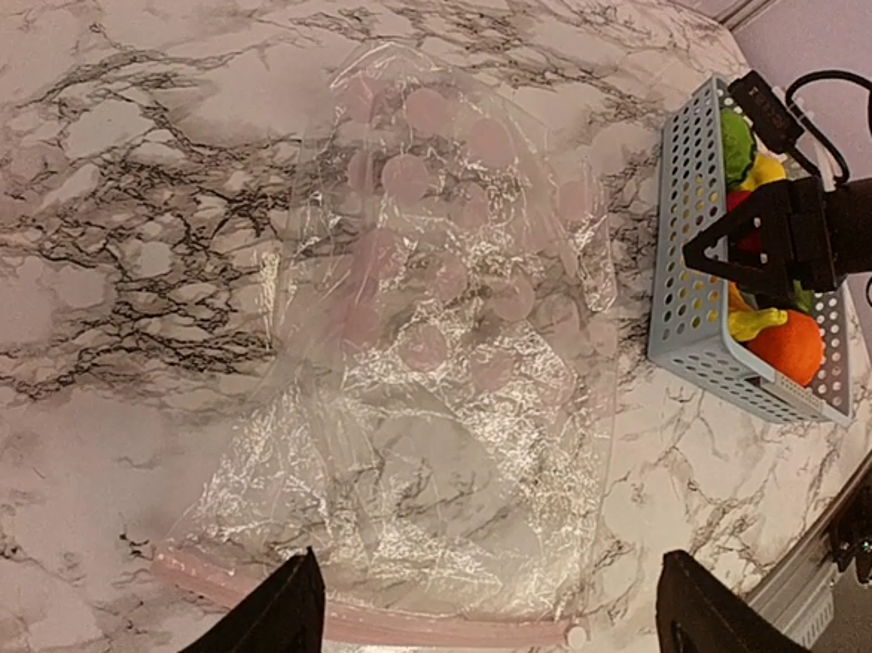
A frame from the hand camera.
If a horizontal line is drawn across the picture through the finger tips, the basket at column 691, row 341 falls above it.
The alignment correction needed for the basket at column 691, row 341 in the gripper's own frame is 14.0 centimeters to the right and 6.0 centimeters down.
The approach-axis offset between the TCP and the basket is 22.7 centimeters.
